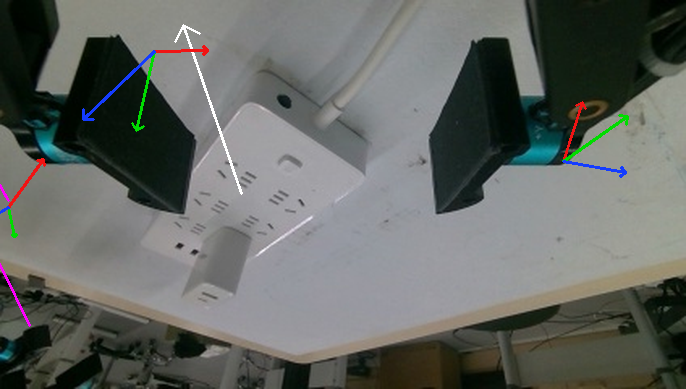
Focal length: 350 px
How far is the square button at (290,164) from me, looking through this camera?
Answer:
20.9 cm
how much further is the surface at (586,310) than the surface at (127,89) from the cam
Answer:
209.5 cm
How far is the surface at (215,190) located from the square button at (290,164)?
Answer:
6.6 cm
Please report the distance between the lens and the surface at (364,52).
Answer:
18.6 cm
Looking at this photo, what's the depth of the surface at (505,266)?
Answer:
34.9 cm
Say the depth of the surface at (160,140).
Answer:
9.0 cm
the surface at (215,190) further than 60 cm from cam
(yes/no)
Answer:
no
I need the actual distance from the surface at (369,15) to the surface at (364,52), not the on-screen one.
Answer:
2.0 cm
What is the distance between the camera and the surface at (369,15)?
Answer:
16.9 cm
